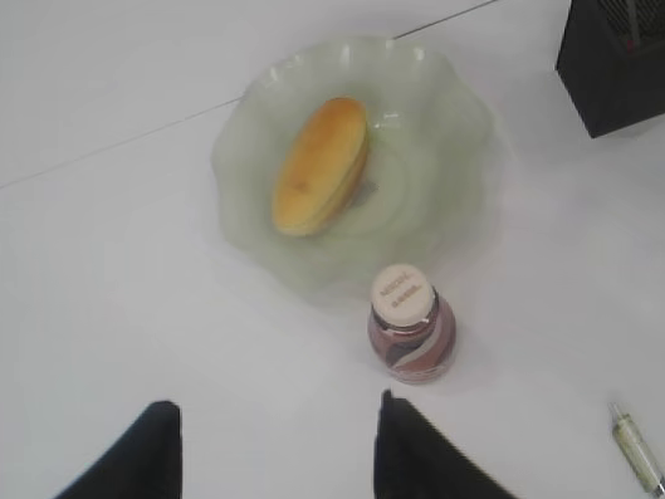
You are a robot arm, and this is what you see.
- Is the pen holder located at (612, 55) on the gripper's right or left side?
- I'm going with right.
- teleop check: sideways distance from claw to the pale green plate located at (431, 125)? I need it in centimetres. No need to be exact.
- Should be 13 centimetres to the right.
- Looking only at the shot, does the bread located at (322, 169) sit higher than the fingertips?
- Yes.
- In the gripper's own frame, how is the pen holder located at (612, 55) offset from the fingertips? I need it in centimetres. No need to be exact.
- It's 22 centimetres to the right, 6 centimetres up and 33 centimetres forward in the gripper's frame.
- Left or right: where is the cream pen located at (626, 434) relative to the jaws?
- My answer: right.
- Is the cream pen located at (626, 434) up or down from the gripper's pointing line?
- In the gripper frame, pointing straight at the cream pen located at (626, 434) requires the gripper to move down.
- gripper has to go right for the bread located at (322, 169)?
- Yes.
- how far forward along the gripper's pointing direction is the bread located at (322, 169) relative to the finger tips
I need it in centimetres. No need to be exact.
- Still 37 centimetres.
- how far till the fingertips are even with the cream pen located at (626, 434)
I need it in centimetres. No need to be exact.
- It's 25 centimetres.
